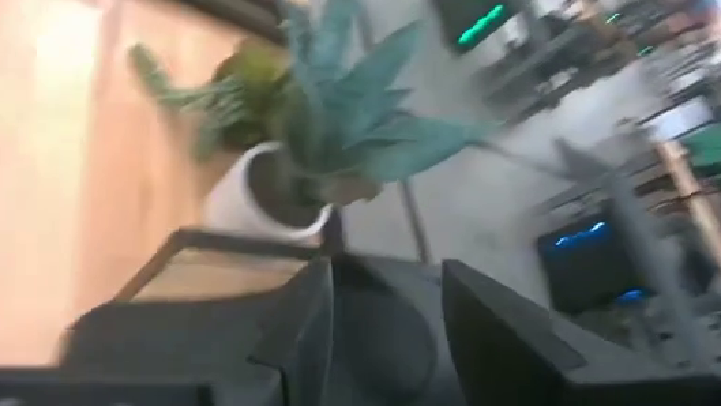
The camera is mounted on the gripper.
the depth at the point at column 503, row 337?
76 mm
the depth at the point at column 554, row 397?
62 mm
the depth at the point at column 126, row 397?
32 mm
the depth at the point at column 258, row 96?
405 mm
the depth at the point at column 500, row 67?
3313 mm
